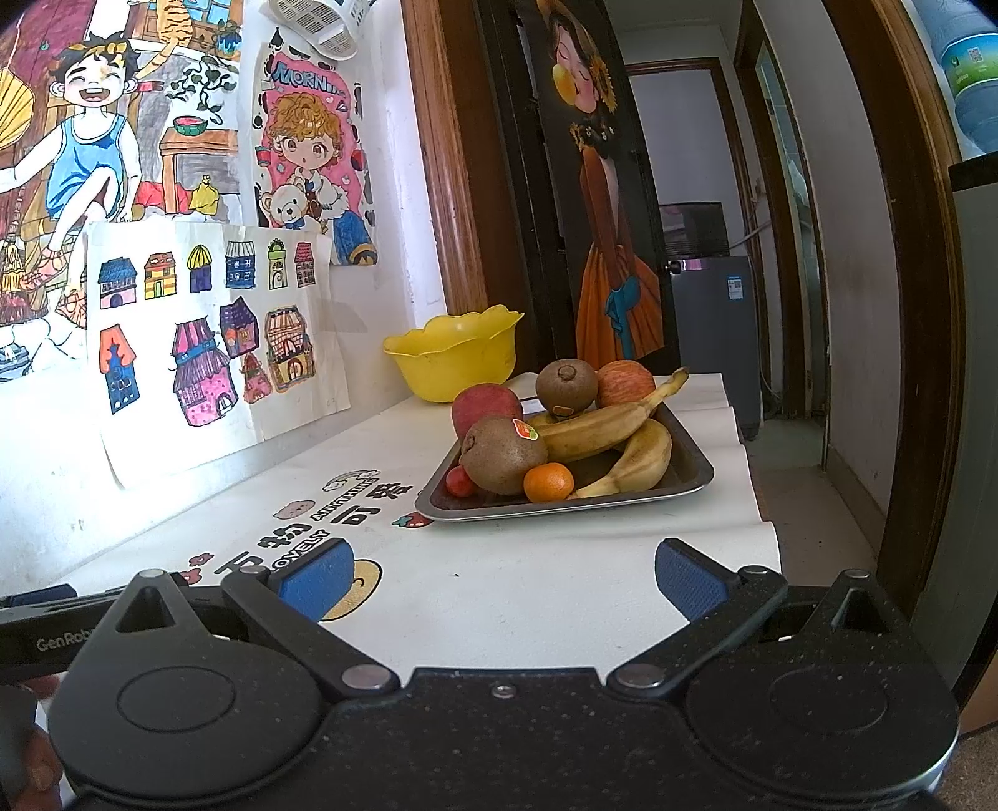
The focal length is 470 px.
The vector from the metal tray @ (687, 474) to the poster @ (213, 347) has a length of 47.8 centimetres.
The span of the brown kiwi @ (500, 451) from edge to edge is 4.9 centimetres.
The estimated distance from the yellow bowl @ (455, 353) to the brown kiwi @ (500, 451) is 32.8 centimetres.
